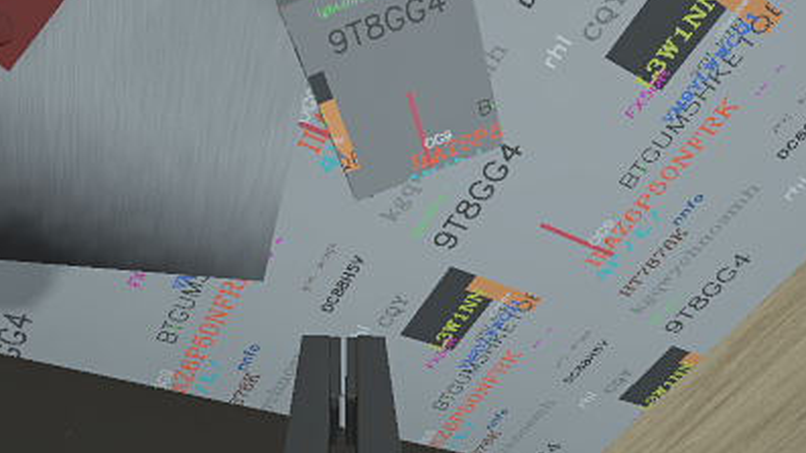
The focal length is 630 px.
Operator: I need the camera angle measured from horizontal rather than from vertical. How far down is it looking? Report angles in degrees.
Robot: 52 degrees.
